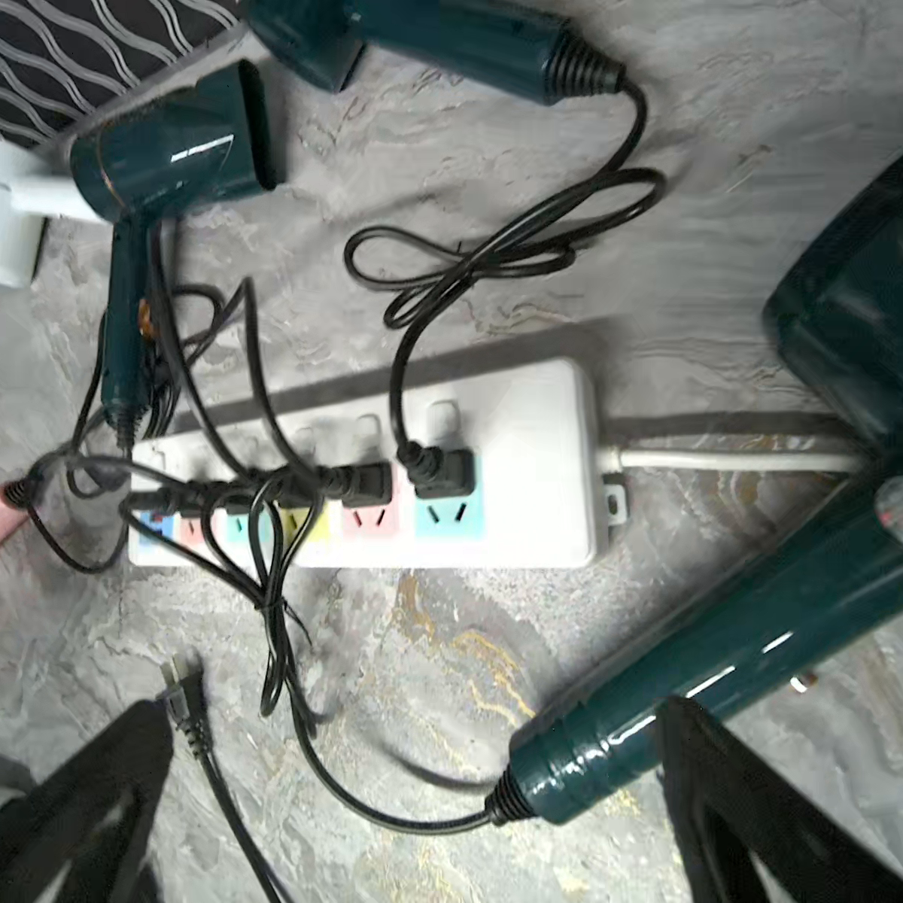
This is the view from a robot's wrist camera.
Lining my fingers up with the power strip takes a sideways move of 40 mm to the right.
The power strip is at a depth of 201 mm.
